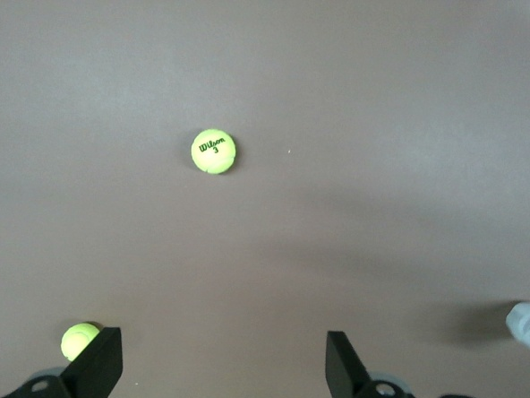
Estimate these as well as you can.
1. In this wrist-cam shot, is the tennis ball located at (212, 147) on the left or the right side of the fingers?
Left.
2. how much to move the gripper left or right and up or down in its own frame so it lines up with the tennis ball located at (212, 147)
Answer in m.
0.041 metres left, then 0.137 metres up.
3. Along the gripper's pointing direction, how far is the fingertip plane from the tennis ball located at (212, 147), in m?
0.368 metres.
